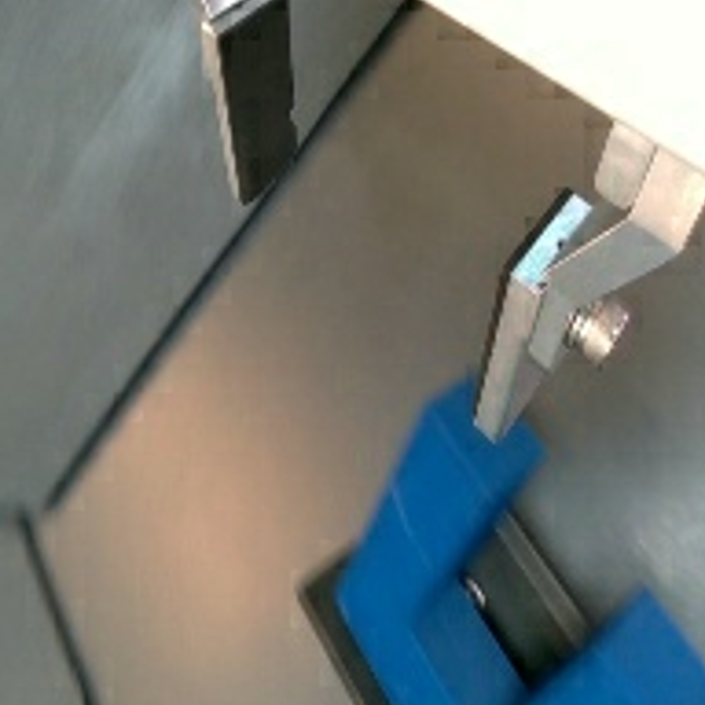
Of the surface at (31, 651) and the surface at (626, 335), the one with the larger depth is the surface at (31, 651).
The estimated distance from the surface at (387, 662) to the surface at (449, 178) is 18 cm.
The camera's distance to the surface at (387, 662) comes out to 22 cm.
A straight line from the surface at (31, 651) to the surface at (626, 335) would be 34 cm long.
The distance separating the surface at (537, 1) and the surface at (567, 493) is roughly 21 cm.
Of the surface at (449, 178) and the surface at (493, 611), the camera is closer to the surface at (493, 611).
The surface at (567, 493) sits 25 cm from the camera.
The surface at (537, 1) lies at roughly 7 cm from the camera.
